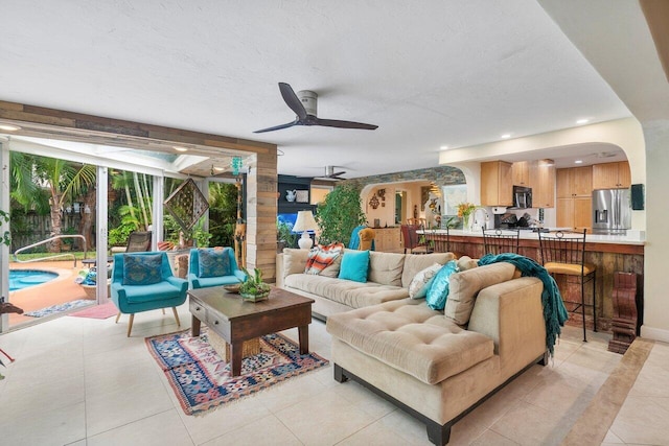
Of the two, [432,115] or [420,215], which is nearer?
[432,115]

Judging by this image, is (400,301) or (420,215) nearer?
(400,301)

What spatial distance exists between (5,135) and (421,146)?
5.38 metres

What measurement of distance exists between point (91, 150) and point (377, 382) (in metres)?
4.98

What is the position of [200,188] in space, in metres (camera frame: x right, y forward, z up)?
(-3.02, 7.46, 0.78)

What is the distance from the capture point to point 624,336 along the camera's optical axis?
324 centimetres

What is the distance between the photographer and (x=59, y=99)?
126 inches

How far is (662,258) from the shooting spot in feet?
10.4

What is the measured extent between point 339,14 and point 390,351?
6.52 feet

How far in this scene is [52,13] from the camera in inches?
71.2

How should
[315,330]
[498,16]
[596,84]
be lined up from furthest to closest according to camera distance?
[315,330] → [596,84] → [498,16]

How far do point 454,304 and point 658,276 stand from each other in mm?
2365

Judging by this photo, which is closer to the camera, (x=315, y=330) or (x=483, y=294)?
(x=483, y=294)

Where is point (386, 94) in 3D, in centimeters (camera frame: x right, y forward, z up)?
(48, 308, 119)

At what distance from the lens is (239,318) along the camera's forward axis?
103 inches

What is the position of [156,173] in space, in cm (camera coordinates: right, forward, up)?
(-333, 620, 92)

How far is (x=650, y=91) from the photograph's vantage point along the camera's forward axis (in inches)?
94.9

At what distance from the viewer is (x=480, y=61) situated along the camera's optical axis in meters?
2.40

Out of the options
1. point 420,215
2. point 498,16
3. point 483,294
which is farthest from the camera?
point 420,215

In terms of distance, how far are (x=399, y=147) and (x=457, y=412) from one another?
4358 millimetres

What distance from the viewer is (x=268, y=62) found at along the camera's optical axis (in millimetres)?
2412

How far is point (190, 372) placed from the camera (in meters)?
2.71

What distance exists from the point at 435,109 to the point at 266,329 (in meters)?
2.76
